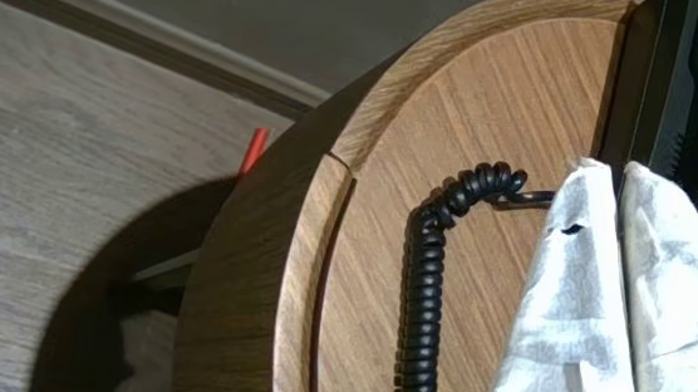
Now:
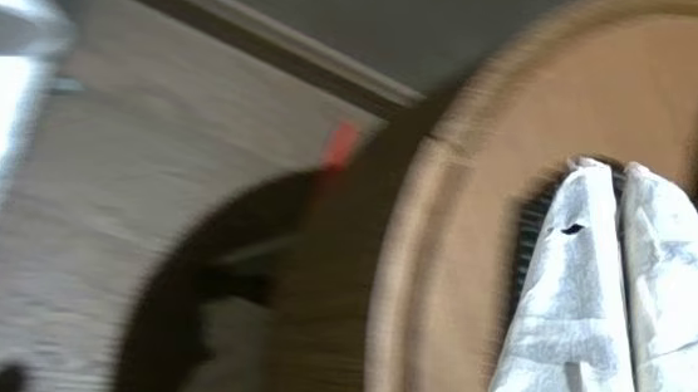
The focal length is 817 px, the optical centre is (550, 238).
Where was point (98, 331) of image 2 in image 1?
[11, 356]
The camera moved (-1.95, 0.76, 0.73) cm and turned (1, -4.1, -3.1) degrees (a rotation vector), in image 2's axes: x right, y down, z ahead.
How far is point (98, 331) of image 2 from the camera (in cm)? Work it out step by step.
Same point in image 1: (11, 356)
Lens distortion: too large to triangulate
Depth by eye ≈ 76.9 cm
